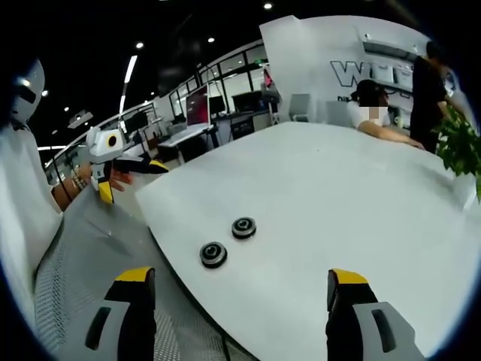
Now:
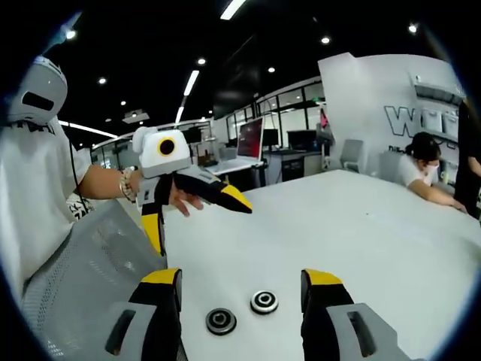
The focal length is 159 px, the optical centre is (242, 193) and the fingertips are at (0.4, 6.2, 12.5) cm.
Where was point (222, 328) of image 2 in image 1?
[216, 258]
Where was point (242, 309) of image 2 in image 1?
[226, 239]
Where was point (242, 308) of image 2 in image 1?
[226, 238]
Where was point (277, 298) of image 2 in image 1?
[253, 222]
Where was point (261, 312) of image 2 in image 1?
[243, 236]
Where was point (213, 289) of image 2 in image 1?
[194, 232]
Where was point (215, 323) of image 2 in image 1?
[208, 256]
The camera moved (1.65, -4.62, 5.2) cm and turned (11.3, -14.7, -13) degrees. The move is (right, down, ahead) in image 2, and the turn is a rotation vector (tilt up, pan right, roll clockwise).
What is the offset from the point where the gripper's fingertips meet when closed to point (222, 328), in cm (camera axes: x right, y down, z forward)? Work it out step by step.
Same point in image 1: (216, 258)
Lens distortion: too large to triangulate
Depth by eye ≈ 15.4 cm
Right of the camera ≈ -2.6 cm
Down from the camera ≈ 18.1 cm
From the fingertips = (right, down, depth) - fingertips = (-2.6, 18.1, 15.4) - (0.4, 6.2, 12.5) = (-3.0, 11.9, 2.9) cm
Would the fingertips close on that exact spot? no
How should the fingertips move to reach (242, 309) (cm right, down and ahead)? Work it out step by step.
Same point in image 1: (226, 239)
Lens distortion: too large to triangulate
Depth by eye ≈ 19.9 cm
Right of the camera ≈ 0.0 cm
Down from the camera ≈ 18.0 cm
From the fingertips = (right, down, depth) - fingertips = (0.0, 18.0, 19.9) - (0.4, 6.2, 12.5) = (-0.4, 11.8, 7.4) cm
Would the fingertips close on that exact spot? no
